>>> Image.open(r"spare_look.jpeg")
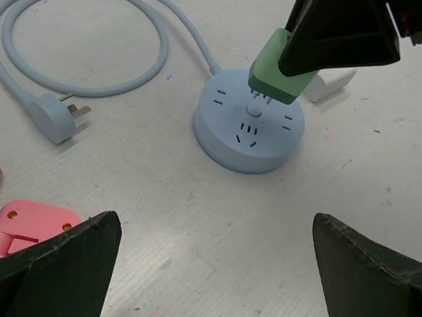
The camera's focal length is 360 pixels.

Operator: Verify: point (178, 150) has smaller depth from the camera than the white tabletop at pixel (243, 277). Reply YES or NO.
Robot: NO
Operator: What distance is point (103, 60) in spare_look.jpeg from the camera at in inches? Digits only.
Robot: 13.8
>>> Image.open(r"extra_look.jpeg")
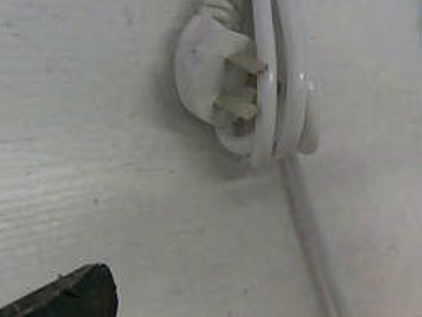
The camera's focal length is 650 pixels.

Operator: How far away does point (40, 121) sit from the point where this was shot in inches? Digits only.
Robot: 8.8
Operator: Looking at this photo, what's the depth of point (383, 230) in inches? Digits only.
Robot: 12.3
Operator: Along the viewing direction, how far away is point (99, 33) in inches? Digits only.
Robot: 9.7
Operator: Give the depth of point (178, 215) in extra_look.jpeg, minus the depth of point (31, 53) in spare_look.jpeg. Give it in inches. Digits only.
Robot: -3.5
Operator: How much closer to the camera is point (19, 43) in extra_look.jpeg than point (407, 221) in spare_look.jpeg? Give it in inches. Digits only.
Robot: 4.3
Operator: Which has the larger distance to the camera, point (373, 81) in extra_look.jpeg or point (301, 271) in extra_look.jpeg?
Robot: point (373, 81) in extra_look.jpeg
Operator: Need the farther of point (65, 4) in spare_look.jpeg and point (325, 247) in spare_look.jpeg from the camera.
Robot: point (65, 4) in spare_look.jpeg
